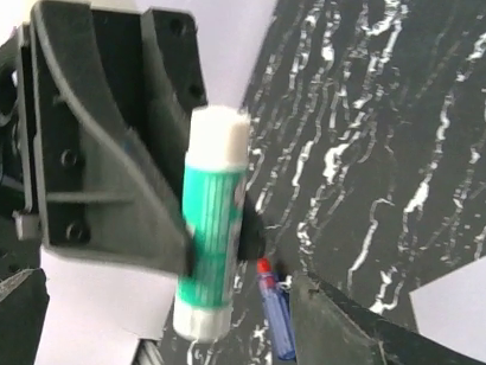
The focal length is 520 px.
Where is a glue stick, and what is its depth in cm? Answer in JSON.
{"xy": [221, 123], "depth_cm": 14.8}
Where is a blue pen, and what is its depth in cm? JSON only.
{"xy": [273, 295], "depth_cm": 53.2}
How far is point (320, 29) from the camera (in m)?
0.60
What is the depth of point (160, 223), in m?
0.16
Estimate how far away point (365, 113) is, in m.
0.49
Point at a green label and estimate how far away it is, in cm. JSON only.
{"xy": [213, 189], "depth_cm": 15.3}
